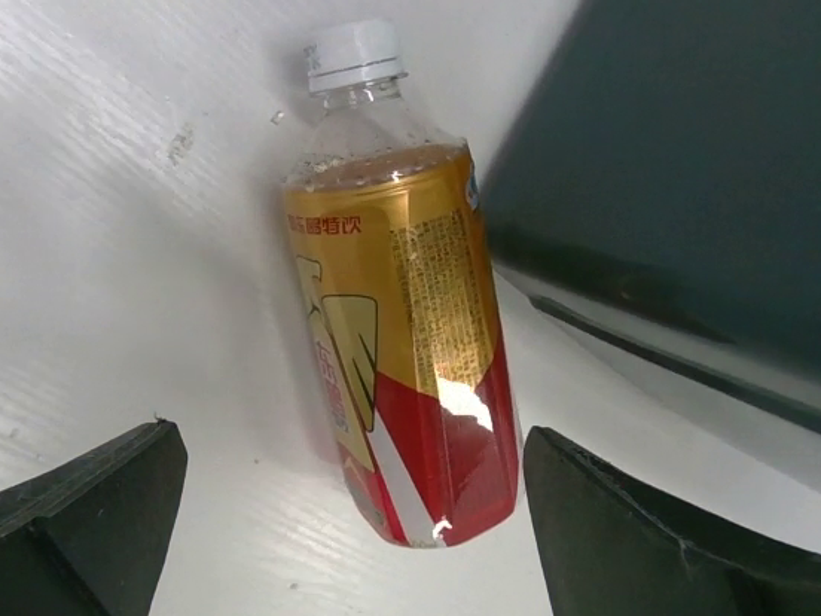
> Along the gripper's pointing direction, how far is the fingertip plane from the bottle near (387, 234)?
0.074 m
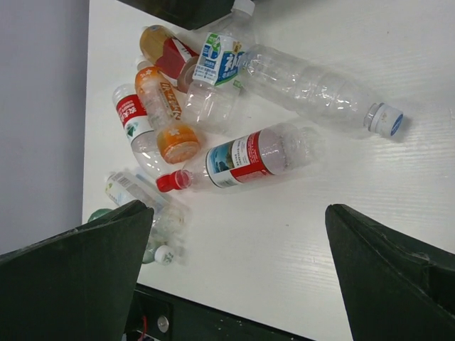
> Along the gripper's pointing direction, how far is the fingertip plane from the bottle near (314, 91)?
0.237 m
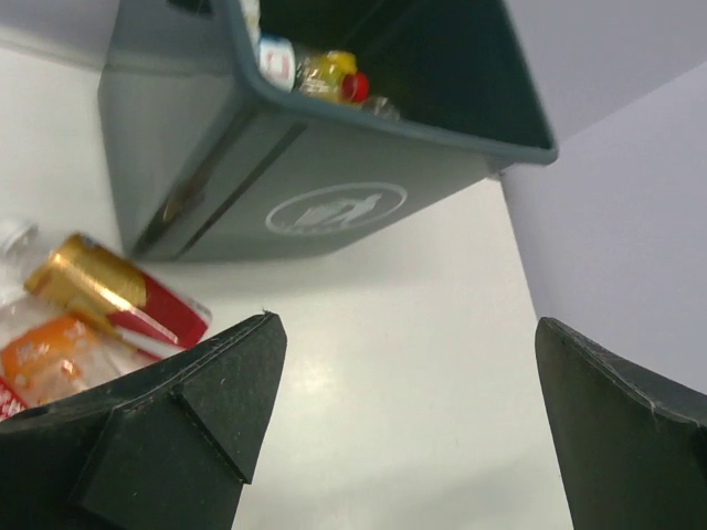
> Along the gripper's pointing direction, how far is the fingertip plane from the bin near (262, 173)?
0.177 m
